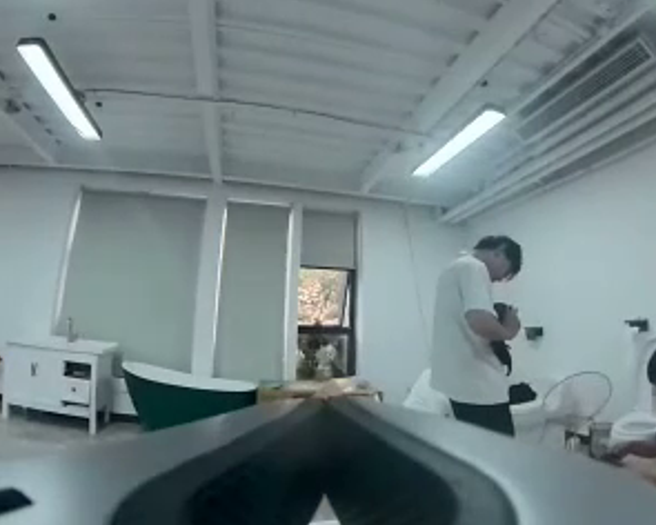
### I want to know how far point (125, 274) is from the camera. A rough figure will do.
348 centimeters

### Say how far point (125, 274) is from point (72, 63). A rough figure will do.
230 centimeters

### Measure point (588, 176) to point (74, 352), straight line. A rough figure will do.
509 centimeters

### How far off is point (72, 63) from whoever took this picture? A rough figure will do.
193 centimeters

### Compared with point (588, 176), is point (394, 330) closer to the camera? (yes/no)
No

